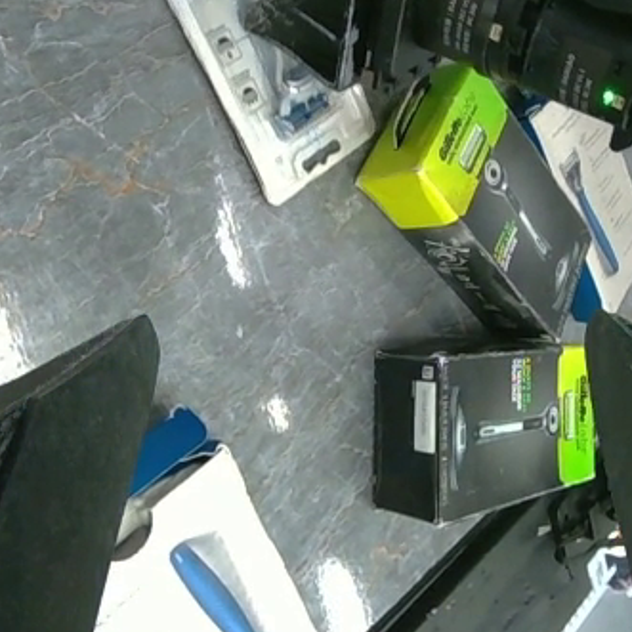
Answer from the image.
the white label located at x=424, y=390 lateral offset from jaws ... Right 2.9 cm.
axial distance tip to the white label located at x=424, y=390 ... 12.8 cm.
